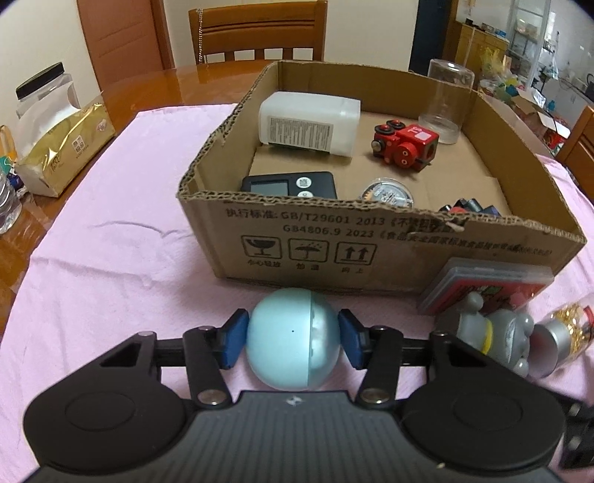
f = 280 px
Q: please estimate depth for the spot at (525, 329)
Reply in plain English.
A: Around 11.3 cm.
Q: please estimate depth for the spot at (97, 128)
Reply in plain English.
A: Around 27.1 cm.
Q: please estimate depth for the spot at (289, 243)
Reply in plain English.
A: Around 13.6 cm.
Q: please estimate depth for the spot at (530, 214)
Reply in plain English.
A: Around 16.5 cm.
Q: please estimate depth for the spot at (69, 187)
Reply in plain English.
A: Around 25.0 cm.
Q: please estimate depth for the spot at (256, 45)
Reply in plain English.
A: Around 61.2 cm.
Q: How far is the spot at (274, 282) from where the picture was taken? Reply in plain English.
A: 17.0 cm from the camera.
